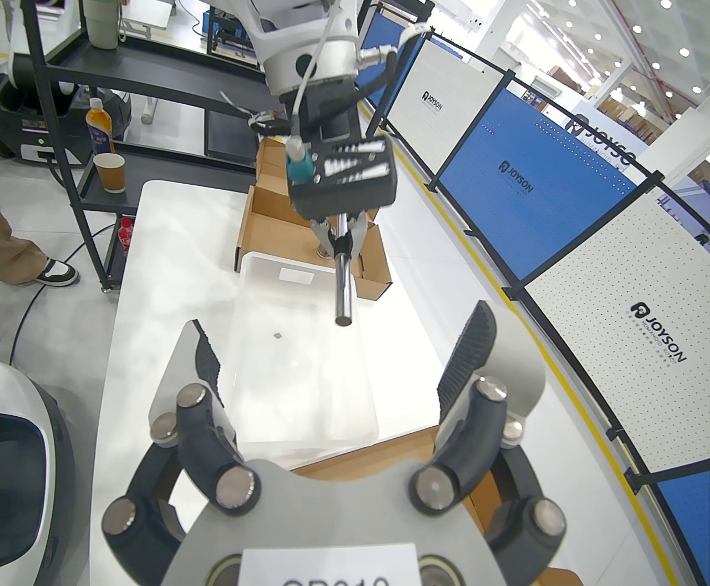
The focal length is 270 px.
Tell me how far into the scene the paper cup seen at x=110, y=171 sits, measured from the camera.
67.0 cm
Camera-to-point x=559, y=82 range?
313.3 cm
Is the distance from the camera to point x=58, y=207 smaller than the distance from the camera to point x=230, y=337? Answer yes or no.
no
What's the z-distance of point x=368, y=318 from the camera?
55.6 cm
Which of the two, point x=115, y=38 or point x=419, y=394, is further from the camera?
point x=115, y=38
Along the viewing direction, how far away is point x=478, y=558?
4.7 cm
